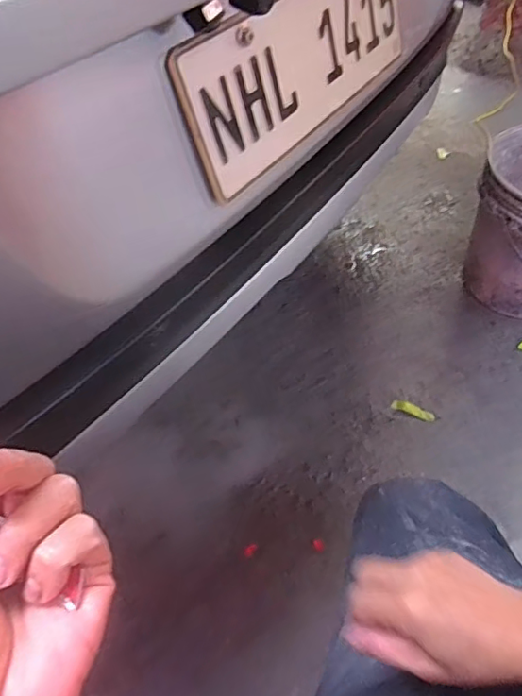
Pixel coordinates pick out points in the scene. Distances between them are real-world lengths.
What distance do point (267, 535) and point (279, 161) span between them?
0.634m

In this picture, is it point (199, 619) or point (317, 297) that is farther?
point (317, 297)

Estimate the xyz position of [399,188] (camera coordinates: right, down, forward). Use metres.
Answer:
(0.375, -0.430, 1.441)

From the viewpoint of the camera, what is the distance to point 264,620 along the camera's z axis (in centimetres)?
87.5

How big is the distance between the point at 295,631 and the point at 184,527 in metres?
0.254

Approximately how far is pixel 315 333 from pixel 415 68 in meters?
0.569

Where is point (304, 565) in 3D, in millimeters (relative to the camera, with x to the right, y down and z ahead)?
(74, 352, 910)

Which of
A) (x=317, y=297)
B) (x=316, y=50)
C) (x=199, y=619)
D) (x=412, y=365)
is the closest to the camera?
(x=316, y=50)

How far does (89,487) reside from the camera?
1.023m

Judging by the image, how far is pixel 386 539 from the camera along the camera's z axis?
0.617 metres

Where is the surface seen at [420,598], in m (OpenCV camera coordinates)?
(0.108, 0.168, 0.368)

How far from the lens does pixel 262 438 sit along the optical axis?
3.355ft

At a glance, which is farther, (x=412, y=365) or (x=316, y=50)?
(x=412, y=365)

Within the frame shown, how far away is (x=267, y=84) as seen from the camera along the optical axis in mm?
522

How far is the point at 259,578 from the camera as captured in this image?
0.912m

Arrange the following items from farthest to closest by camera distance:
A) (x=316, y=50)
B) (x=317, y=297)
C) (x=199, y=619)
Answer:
(x=317, y=297), (x=199, y=619), (x=316, y=50)

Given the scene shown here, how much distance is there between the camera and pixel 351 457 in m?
1.005

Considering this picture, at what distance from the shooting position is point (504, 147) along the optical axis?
109.9 centimetres

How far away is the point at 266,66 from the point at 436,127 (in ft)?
4.249

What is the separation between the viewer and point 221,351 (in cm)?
112.0

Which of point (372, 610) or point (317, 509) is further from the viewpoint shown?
point (317, 509)

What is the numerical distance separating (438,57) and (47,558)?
0.883 m

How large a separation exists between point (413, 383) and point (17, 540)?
0.936 meters
